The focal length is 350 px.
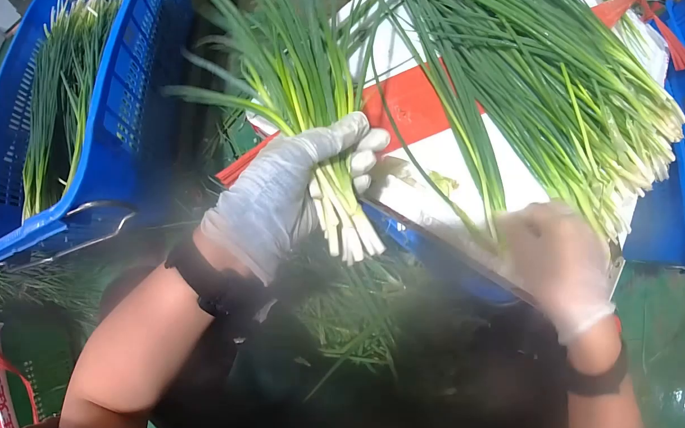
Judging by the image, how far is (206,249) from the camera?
0.218 m

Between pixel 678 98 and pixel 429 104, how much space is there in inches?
21.54

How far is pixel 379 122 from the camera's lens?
1.228 ft

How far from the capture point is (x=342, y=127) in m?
0.232

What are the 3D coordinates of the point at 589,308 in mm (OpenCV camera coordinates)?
(167, 63, 187)

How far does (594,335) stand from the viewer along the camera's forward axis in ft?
0.591

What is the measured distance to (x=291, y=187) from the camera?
0.735 ft

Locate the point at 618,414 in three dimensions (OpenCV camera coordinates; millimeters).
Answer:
(198, 149, 162)

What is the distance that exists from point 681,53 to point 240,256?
2.490 feet

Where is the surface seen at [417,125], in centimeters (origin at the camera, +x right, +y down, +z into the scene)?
(8.0, -10.0, 37.6)

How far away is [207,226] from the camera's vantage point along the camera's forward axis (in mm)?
217

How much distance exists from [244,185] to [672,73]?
781 mm

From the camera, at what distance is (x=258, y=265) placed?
225 mm

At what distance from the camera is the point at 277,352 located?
36.6 cm

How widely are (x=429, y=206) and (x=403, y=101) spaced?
0.435 ft

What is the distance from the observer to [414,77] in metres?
0.388
